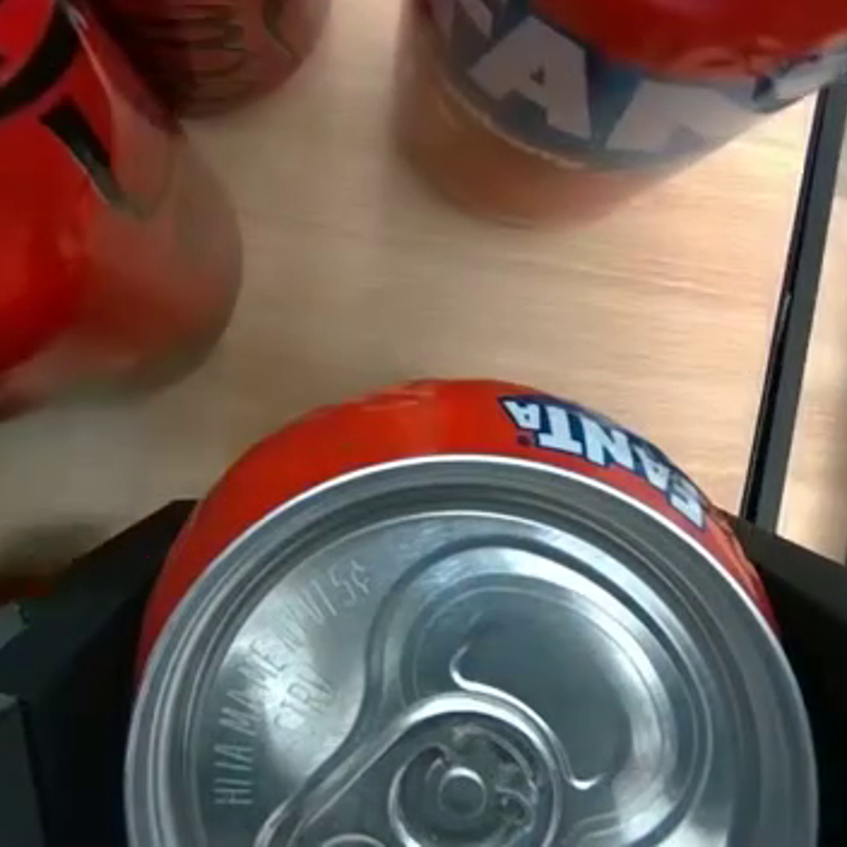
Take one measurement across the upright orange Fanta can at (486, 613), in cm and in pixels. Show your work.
Actual span ≈ 5.6 cm
Edge pixels: (145, 613), (768, 613)
Span in the image = 768 - 145 = 623 px
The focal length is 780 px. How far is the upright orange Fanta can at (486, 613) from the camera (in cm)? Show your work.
Distance = focal length · actual span / span in the image = 780 · 5.6 / 623 = 7.0 cm
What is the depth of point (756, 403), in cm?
18.8
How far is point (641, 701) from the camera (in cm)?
6.9
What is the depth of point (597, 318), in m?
0.188
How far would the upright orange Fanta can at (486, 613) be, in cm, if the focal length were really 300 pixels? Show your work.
Distance = focal length · actual span / span in the image = 300 · 5.6 / 623 = 2.7 cm
